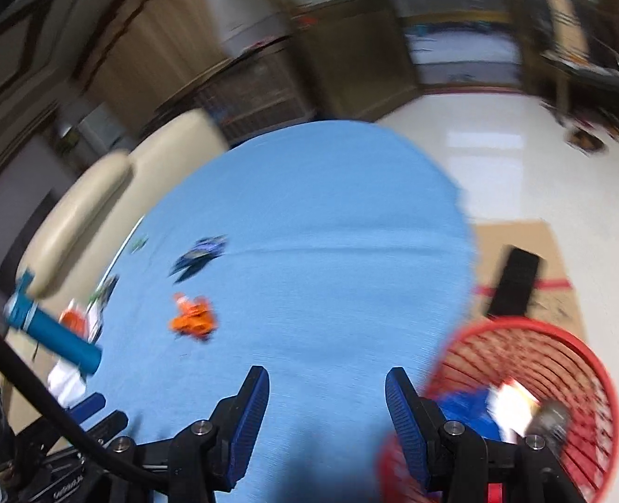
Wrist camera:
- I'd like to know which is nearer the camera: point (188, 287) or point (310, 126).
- Point (188, 287)
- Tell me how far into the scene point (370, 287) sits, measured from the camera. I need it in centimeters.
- 26.5 centimeters
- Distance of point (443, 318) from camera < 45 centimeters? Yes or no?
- Yes
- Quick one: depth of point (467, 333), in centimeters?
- 23.6 centimeters
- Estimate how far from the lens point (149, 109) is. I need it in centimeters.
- 306.9 centimeters
